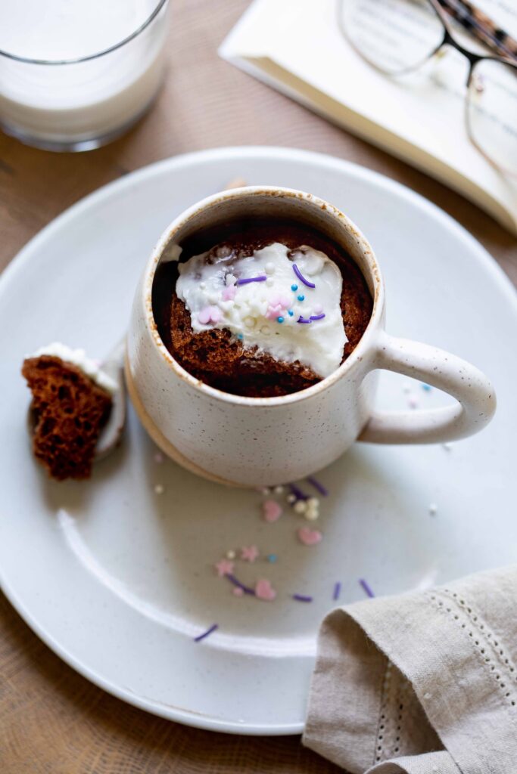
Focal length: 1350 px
Question: Is the chocolate mug cake located at <260, 307> in excess of 30 inches from the lens?
Answer: no

Question: Which of the two, the surface at <367, 50> or the whipped cream topping located at <270, 301>, is further from the camera?
Answer: the surface at <367, 50>

Question: Please determine how far apart the whipped cream topping located at <270, 301> and the mug handle located at <435, 377> are. A rough figure will do.
Answer: 2 inches

Question: The speckled ceramic mug located at <305, 412> — depth? A rough figure will do.
Answer: 17 inches

Question: So is the mug handle located at <435, 377> further from the camera than 10 inches, would you say?
Answer: yes

Question: Given 10 inches, is the mug rim located at <278, 193> nearer the camera than that?
Answer: no

Question: Along the viewing direction, how far away is the surface at <70, 140>? A rough figure will do.
Answer: 22 inches

